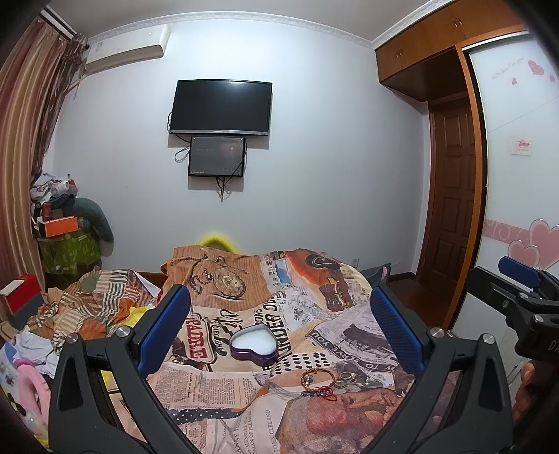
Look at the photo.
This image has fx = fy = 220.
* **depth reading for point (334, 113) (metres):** 1.58
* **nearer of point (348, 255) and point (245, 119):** point (245, 119)
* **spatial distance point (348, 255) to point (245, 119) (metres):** 1.41
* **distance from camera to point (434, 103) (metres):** 1.57
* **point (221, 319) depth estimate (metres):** 0.54
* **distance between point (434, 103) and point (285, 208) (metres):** 2.00
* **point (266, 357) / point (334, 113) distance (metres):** 1.77
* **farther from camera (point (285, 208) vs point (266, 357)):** point (285, 208)
